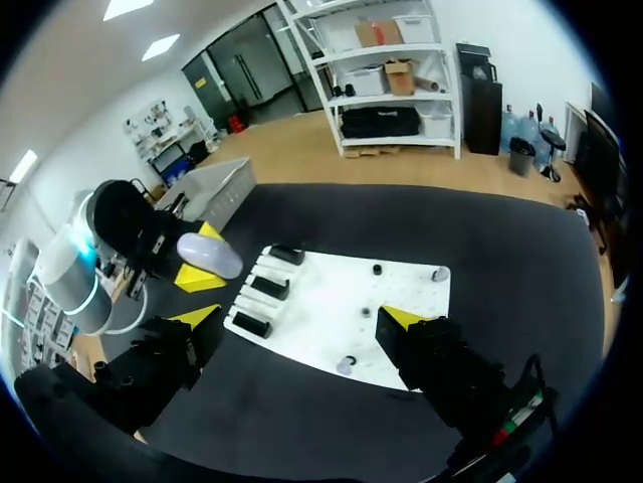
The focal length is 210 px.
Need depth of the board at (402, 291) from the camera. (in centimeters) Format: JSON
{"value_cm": 23.9}
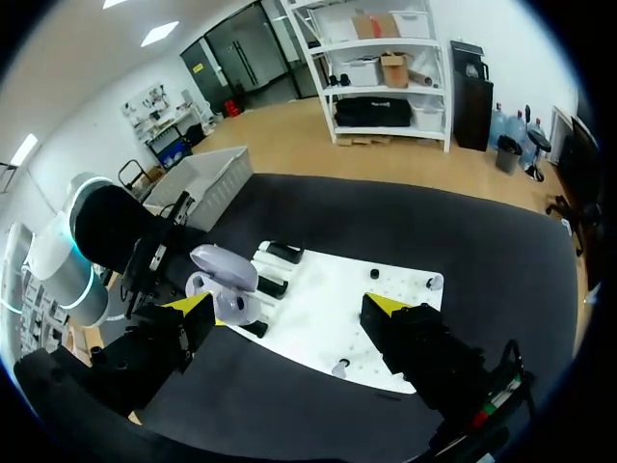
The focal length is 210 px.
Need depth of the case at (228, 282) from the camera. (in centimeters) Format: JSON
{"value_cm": 11.7}
